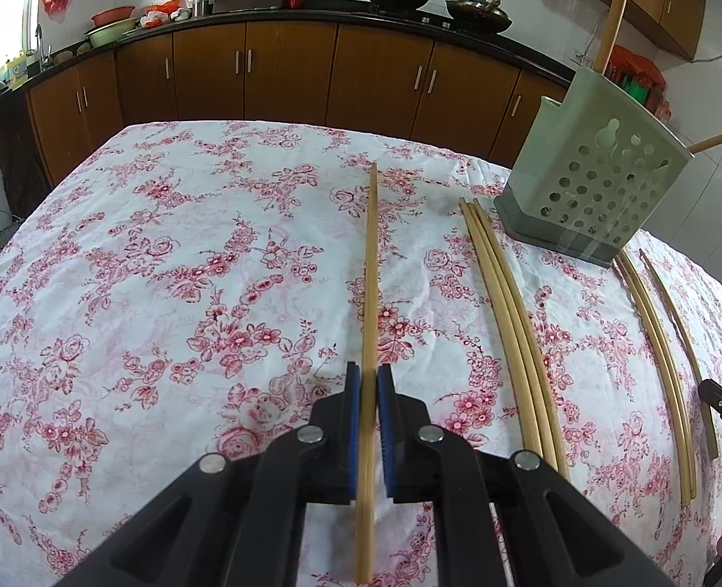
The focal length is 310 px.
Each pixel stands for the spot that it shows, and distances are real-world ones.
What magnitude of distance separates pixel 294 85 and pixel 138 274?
1272 mm

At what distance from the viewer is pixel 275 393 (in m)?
0.118

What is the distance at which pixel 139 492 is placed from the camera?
0.079 metres

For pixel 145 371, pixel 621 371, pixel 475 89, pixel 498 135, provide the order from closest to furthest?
pixel 145 371 < pixel 621 371 < pixel 475 89 < pixel 498 135

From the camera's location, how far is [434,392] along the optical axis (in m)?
0.130

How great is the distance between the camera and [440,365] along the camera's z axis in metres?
0.139

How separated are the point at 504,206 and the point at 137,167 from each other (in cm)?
31.8

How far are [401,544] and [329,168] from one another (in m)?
0.245

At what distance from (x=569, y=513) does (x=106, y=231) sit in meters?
0.262

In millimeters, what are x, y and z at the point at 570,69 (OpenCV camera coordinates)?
(1247, -1356, 1189)

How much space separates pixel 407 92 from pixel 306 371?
129.4 centimetres

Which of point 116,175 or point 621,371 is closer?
point 621,371

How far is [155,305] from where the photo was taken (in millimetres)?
132

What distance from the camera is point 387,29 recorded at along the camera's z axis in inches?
34.48

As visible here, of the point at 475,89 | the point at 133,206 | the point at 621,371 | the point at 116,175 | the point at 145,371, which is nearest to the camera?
the point at 145,371

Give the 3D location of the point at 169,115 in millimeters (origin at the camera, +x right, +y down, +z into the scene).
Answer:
(-936, -872, 1137)

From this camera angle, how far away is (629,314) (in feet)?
0.628

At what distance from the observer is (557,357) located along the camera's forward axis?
152 millimetres

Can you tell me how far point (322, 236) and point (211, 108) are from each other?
141.6cm

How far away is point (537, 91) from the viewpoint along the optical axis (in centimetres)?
96.9

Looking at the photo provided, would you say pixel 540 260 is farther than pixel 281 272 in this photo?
Yes

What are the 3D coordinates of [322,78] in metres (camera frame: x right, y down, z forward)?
(-0.158, -0.872, 1.051)

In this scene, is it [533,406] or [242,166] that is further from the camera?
[242,166]
